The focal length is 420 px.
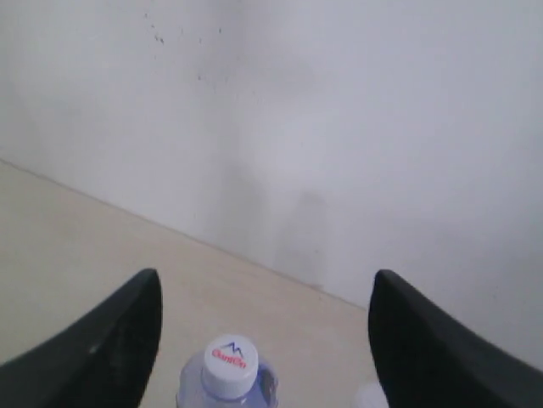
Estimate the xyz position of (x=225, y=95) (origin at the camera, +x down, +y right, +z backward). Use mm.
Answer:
(-117, -59, -546)

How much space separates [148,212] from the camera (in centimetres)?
71.2

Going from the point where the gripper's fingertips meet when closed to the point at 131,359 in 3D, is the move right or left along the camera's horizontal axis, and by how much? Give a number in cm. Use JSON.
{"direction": "left", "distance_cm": 3.1}

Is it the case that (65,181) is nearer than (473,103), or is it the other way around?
(473,103)

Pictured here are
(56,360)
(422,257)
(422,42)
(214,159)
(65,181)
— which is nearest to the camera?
(56,360)

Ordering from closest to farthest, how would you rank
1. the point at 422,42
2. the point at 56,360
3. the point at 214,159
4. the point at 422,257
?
the point at 56,360 < the point at 422,42 < the point at 422,257 < the point at 214,159

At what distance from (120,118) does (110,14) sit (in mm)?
149

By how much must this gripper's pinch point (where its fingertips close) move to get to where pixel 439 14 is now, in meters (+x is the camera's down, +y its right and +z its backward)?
(-0.190, 0.157, -0.270)

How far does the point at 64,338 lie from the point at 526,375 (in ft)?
0.269

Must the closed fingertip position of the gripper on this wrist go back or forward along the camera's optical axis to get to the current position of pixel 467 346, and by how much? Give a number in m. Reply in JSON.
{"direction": "back", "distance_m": 0.040}

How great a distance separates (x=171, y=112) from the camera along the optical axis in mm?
596

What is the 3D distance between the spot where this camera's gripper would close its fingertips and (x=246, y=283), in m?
0.504

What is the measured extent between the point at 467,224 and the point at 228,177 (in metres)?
0.316

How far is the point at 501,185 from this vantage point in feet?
1.434

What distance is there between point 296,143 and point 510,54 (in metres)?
0.245

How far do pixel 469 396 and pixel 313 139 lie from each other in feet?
1.506

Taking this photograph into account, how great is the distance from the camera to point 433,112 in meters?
0.435

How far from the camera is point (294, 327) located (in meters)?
0.550

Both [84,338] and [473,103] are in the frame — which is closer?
[84,338]

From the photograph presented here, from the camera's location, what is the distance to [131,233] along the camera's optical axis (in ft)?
2.240

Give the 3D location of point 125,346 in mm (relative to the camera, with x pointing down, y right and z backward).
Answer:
(35, -31, -91)

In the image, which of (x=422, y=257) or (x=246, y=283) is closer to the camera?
(x=422, y=257)

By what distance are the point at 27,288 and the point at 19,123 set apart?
34.1 centimetres

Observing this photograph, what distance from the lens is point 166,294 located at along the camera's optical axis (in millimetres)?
575

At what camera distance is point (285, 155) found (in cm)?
54.5

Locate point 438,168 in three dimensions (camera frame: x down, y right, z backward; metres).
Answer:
(-0.018, 0.184, -0.462)

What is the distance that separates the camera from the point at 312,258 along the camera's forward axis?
1.977ft
